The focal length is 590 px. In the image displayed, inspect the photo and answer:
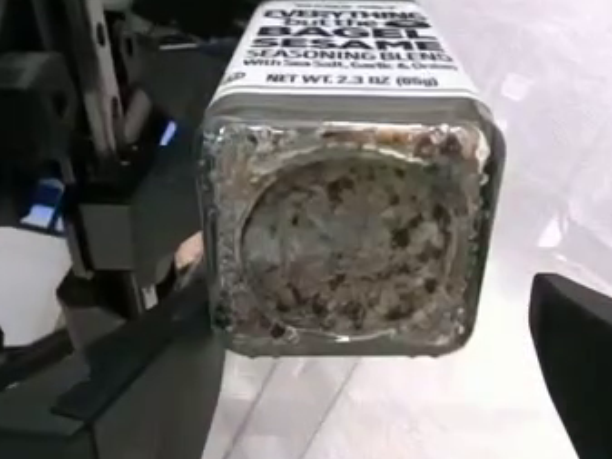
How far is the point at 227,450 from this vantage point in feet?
1.91

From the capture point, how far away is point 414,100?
76mm

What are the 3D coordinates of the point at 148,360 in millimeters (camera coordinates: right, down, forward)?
(-19, 16, 73)

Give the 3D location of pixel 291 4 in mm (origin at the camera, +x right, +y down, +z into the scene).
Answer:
(-3, -46, 119)

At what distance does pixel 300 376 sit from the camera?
1.704 ft

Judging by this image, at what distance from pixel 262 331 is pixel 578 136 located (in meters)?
0.33

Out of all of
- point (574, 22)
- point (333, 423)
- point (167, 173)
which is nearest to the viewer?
point (167, 173)

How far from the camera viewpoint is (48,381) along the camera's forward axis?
6.9cm

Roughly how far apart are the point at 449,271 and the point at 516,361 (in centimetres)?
30.9

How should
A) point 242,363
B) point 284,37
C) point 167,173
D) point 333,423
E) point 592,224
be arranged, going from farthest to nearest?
point 242,363 → point 333,423 → point 592,224 → point 167,173 → point 284,37

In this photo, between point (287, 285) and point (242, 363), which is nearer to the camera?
point (287, 285)

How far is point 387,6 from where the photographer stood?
0.390 ft

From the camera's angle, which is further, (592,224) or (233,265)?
(592,224)

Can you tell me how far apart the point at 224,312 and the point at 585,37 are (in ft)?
1.20

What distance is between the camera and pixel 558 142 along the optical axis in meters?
0.37

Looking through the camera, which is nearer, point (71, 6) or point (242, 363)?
point (71, 6)

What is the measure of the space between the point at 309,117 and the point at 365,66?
18 millimetres

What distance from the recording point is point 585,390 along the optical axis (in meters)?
0.09

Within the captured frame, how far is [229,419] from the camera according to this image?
591 millimetres

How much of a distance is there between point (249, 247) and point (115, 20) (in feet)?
0.30

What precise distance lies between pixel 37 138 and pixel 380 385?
0.36 m

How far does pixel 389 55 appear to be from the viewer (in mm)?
91

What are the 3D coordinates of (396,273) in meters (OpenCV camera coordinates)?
(0.013, 0.006, 0.084)
